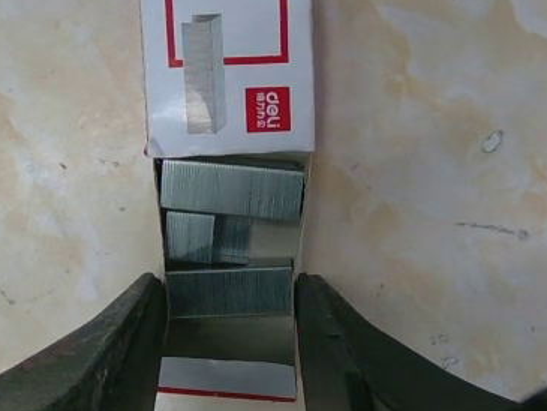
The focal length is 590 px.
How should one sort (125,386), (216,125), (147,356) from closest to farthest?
1. (125,386)
2. (147,356)
3. (216,125)

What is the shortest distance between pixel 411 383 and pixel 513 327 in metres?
0.087

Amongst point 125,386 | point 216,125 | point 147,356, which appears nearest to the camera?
point 125,386

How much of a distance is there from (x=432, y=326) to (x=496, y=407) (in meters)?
0.088

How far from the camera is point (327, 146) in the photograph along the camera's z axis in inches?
5.77

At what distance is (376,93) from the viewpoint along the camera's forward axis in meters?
0.145

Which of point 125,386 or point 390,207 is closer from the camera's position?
point 125,386

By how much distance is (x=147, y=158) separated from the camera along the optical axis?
0.481 feet

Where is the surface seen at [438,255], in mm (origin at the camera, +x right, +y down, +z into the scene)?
(42, 13, 152)

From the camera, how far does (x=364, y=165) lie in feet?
0.484

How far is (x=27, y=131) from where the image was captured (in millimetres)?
145

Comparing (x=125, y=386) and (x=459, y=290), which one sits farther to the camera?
(x=459, y=290)

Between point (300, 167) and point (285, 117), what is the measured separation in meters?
0.013

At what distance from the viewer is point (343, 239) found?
0.151m

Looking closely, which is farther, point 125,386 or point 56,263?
point 56,263

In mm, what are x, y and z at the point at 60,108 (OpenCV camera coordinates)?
(-53, -24, 144)

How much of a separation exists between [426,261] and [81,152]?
92 millimetres

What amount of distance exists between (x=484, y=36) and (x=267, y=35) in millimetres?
53

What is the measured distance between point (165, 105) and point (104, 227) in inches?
1.47

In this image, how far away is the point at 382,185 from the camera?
0.148 metres

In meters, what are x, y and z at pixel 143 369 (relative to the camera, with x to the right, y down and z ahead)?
(-0.024, 0.031, 0.108)

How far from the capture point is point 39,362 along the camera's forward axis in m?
0.087

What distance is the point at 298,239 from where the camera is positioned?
14.6cm
